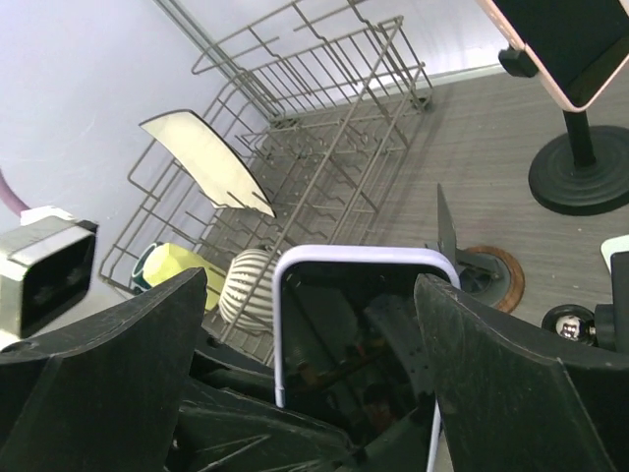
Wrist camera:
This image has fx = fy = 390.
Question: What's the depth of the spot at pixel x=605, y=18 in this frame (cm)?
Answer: 28.0 centimeters, roughly.

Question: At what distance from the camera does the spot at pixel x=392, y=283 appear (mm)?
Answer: The depth is 154 millimeters.

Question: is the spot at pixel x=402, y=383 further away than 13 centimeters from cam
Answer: Yes.

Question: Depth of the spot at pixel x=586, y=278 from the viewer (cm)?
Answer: 35.9 centimeters, roughly.

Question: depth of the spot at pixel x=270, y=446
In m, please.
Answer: Around 0.176 meters.

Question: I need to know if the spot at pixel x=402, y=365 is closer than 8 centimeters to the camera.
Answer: No.

